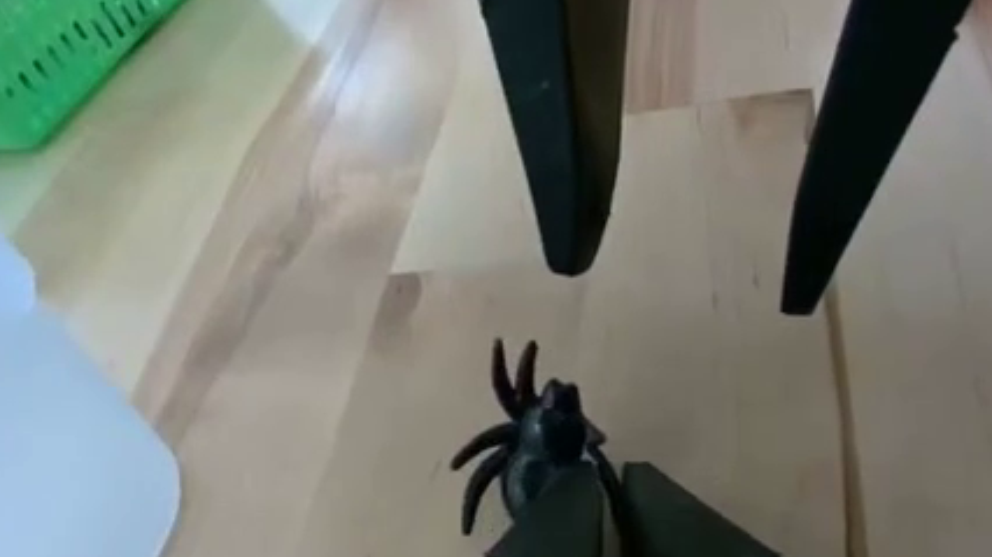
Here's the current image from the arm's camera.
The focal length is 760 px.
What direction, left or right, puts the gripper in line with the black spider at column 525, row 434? left
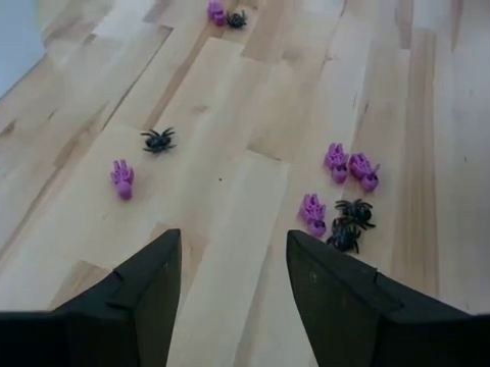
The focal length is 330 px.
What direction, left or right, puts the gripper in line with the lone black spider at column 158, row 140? left
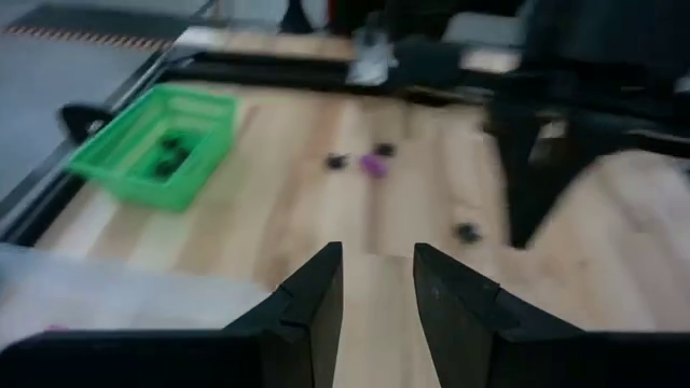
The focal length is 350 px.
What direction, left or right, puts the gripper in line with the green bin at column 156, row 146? left
